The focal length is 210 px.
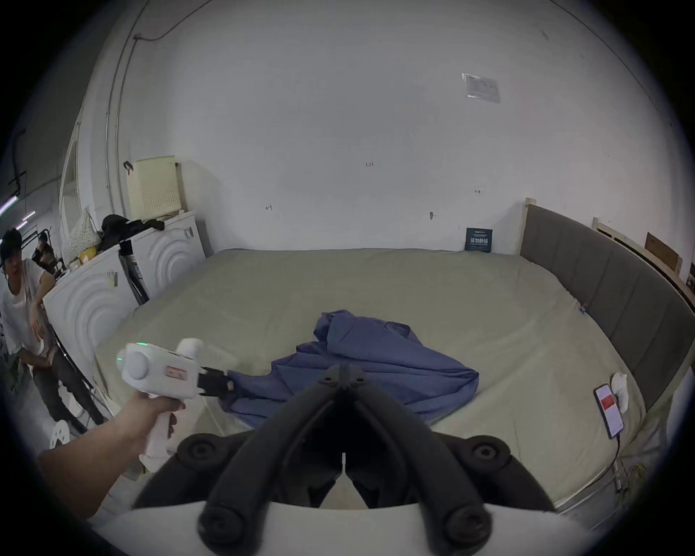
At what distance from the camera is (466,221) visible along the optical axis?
3.340 ft

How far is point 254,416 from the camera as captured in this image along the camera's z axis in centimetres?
28.5

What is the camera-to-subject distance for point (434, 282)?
29.25 inches

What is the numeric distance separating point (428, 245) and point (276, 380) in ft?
3.475

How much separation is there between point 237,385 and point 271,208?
44.07 inches

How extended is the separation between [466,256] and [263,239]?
1.249 metres

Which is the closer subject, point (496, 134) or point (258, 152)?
point (496, 134)

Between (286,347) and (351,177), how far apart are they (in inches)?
36.28

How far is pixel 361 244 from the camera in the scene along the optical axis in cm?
119.7

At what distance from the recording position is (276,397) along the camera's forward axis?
312 millimetres

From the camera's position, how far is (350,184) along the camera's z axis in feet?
3.452

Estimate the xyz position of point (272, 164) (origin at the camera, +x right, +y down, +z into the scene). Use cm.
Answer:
(-45.5, -68.9, 106.3)

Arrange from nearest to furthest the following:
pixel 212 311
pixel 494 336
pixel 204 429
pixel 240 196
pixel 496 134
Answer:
pixel 204 429
pixel 494 336
pixel 212 311
pixel 496 134
pixel 240 196

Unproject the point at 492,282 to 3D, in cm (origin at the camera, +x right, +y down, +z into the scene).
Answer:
(57.9, 1.7, 69.2)

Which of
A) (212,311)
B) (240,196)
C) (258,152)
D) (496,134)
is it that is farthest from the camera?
(240,196)

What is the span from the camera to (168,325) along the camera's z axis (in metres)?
0.567

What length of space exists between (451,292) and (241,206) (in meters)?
1.335

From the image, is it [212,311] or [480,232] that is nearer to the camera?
[212,311]

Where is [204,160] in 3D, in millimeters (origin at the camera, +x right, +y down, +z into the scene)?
(-1040, -856, 1097)

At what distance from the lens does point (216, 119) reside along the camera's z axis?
942 millimetres

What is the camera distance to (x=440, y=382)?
33.7cm

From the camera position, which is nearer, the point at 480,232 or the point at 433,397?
the point at 433,397

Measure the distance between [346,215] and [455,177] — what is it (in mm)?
653
